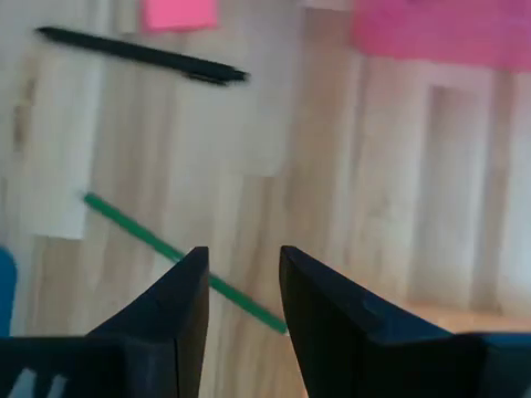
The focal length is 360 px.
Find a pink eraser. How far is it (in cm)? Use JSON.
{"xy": [181, 20], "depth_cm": 24.2}
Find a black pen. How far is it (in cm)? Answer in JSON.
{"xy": [219, 73], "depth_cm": 24.2}
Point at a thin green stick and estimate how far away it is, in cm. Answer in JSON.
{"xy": [95, 202], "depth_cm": 24.3}
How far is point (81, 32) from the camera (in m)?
0.242
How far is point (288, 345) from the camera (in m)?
0.244
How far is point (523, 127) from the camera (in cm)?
24.4
